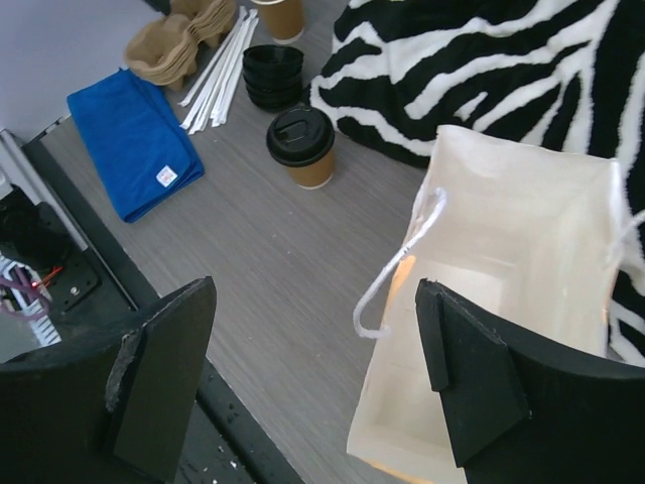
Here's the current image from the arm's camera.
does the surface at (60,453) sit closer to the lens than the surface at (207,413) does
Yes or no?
Yes.
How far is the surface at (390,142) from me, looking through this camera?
Around 55.3 cm.
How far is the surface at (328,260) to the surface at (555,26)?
Around 35.6 cm.
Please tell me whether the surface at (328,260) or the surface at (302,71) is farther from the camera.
The surface at (302,71).
